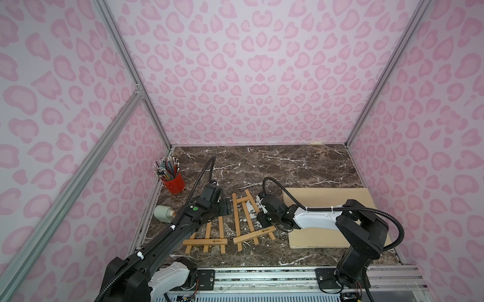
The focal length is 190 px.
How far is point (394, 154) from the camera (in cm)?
90.2
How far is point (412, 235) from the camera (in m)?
0.798
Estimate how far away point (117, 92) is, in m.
0.814
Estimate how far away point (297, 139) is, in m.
1.254
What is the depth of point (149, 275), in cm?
42.5
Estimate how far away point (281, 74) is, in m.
0.936
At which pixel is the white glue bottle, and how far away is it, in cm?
(161, 213), 83.8 cm
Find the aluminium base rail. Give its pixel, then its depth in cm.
(260, 281), 76.2 cm
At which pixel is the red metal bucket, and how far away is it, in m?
(175, 186), 0.961 m
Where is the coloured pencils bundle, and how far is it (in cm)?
(167, 168), 97.3 cm
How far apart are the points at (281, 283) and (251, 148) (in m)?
0.749
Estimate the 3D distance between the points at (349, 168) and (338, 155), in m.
0.110
